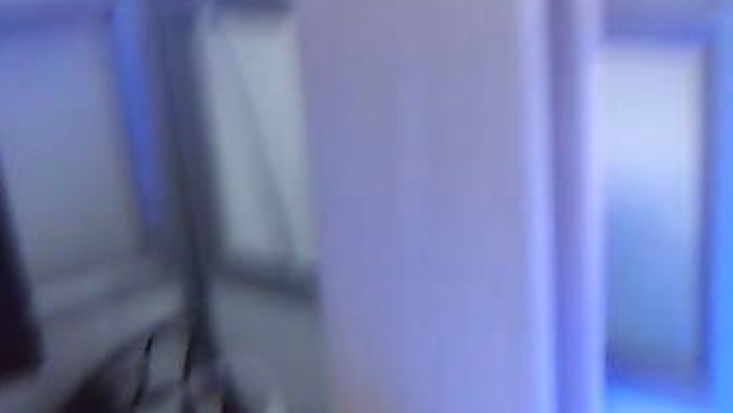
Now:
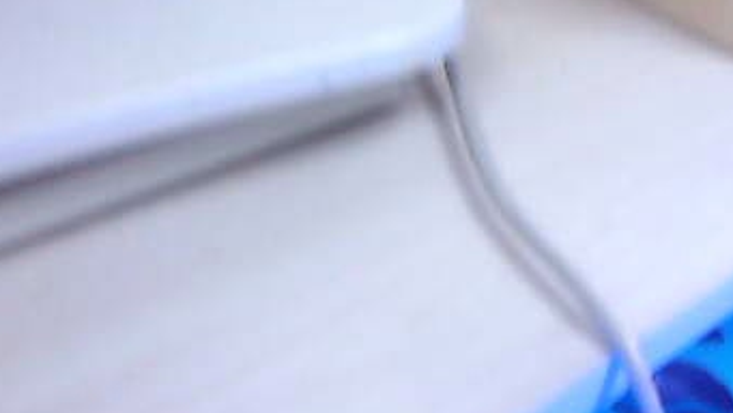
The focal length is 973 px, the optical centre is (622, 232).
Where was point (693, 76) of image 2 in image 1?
out of view
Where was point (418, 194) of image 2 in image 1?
out of view
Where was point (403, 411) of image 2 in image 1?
out of view
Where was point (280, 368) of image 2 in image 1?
out of view
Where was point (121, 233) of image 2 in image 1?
out of view
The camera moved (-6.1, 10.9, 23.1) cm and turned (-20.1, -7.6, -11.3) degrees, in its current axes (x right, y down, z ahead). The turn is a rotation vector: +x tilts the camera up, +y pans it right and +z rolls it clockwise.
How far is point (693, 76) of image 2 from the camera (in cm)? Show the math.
Match in image 1: out of view, so can't triangulate
Depth ≈ 47.9 cm
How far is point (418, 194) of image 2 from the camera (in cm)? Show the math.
Match in image 1: out of view, so can't triangulate
Depth ≈ 37.5 cm
